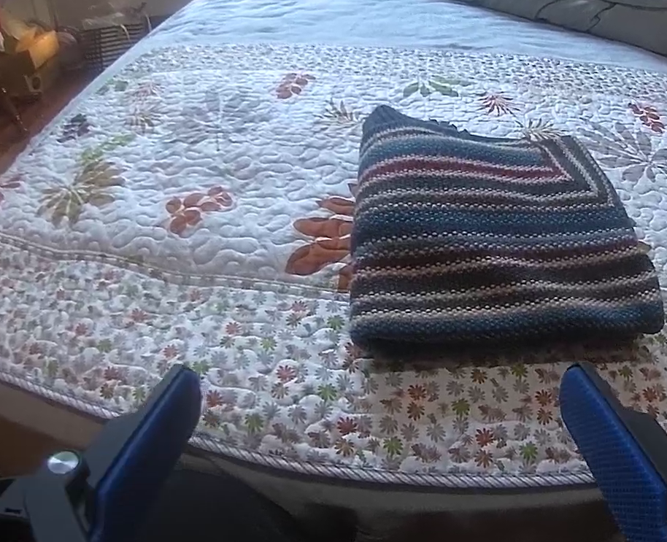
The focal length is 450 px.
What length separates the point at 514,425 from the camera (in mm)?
295

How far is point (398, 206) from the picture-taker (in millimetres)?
356

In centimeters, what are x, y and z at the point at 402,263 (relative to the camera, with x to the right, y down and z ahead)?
(5.3, -0.5, 33.9)

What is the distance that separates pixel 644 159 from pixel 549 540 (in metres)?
0.50

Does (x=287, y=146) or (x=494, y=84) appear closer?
(x=287, y=146)

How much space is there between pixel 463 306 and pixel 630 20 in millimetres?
1017

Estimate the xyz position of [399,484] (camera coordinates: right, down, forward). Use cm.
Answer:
(4.4, 15.3, 29.2)

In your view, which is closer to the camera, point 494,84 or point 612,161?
point 612,161

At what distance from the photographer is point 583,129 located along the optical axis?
56.2cm

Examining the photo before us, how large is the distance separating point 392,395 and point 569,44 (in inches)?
37.56

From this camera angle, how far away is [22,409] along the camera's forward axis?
0.34m

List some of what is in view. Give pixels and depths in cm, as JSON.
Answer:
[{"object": "striped knit garment", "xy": [492, 238], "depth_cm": 33.3}, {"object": "floral quilt", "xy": [160, 252], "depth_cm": 44.6}]

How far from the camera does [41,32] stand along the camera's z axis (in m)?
1.84

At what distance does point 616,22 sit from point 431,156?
2.958 feet

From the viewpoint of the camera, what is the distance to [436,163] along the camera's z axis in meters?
0.38

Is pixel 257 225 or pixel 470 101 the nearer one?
pixel 257 225

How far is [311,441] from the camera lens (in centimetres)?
31.1

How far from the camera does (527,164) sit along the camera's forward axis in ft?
1.27
